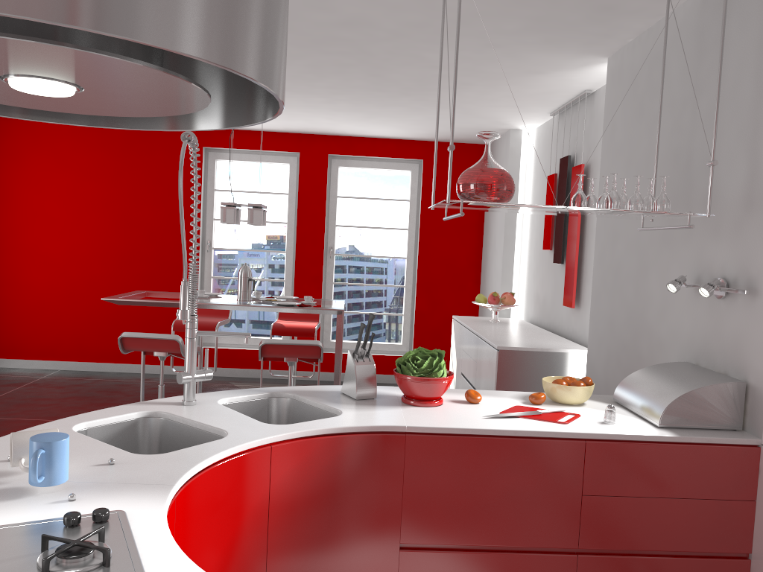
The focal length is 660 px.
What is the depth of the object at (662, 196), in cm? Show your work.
Edge pixels: (663, 177), (664, 212)
Physical size ~ 12.8 cm
Apparent size = sqrt((664 - 663)**2 + (212 - 177)**2) = 35 px
Depth = focal length * physical size / apparent size = 660 * 12.8 / 35 = 241.4 cm
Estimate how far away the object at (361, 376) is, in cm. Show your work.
Edge pixels: (351, 353), (351, 397)
Physical size ~ 17.0 cm
Apparent size = 397 - 353 = 44 px
Depth = focal length * physical size / apparent size = 660 * 17.0 / 44 = 255.0 cm
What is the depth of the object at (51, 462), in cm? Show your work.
Edge pixels: (49, 432), (49, 486)
Physical size ~ 12.0 cm
Apparent size = 486 - 432 = 54 px
Depth = focal length * physical size / apparent size = 660 * 12.0 / 54 = 146.7 cm
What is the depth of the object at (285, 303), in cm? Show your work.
Edge pixels: (271, 302), (299, 304)
Physical size ~ 20.4 cm
Apparent size = sqrt((299 - 271)**2 + (304 - 302)**2) = 28 px
Depth = focal length * physical size / apparent size = 660 * 20.4 / 28 = 480.9 cm
